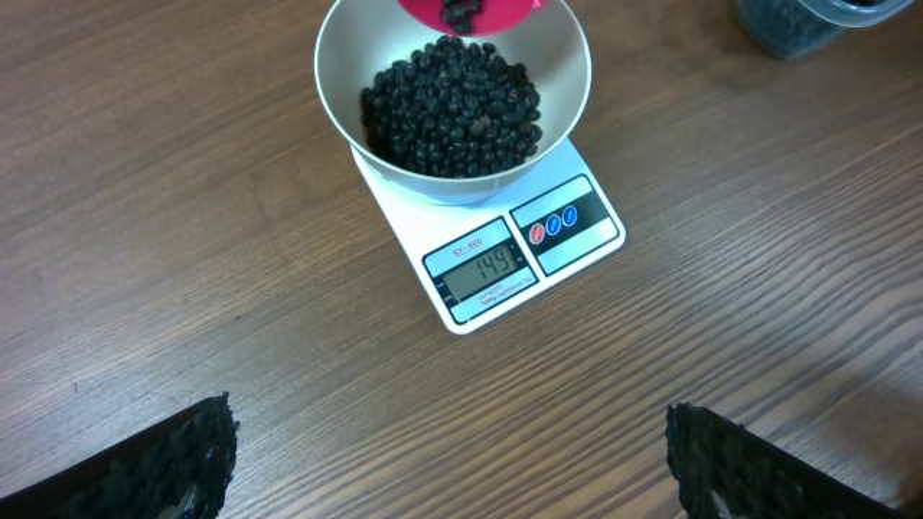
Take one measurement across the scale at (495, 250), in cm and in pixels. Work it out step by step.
Actual span ≈ 14.9 cm
Edge pixels: (404, 245), (578, 151)
Span in the image = √((578 - 404)² + (245 - 151)²) = 198 px
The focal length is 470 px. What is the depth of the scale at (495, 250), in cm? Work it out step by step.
Distance from the camera = focal length × actual span / span in the image = 470 × 14.9 / 198 = 35.4 cm
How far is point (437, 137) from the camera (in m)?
0.32
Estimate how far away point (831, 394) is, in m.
0.34
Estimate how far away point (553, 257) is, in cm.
34.0
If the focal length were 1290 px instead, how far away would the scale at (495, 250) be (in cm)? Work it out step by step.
Distance from the camera = focal length × actual span / span in the image = 1290 × 14.9 / 198 = 97.1 cm
